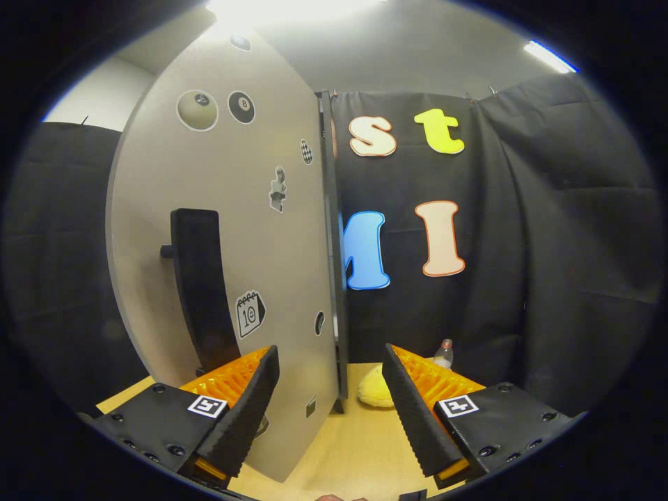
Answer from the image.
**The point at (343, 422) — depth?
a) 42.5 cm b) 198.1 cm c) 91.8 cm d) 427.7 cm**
a

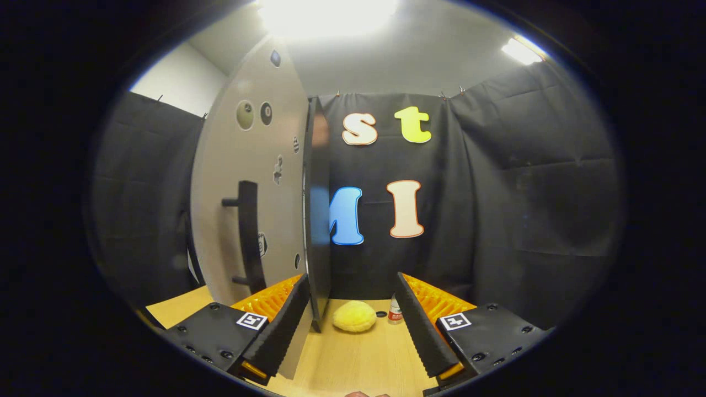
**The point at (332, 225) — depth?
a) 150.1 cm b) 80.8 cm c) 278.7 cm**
b

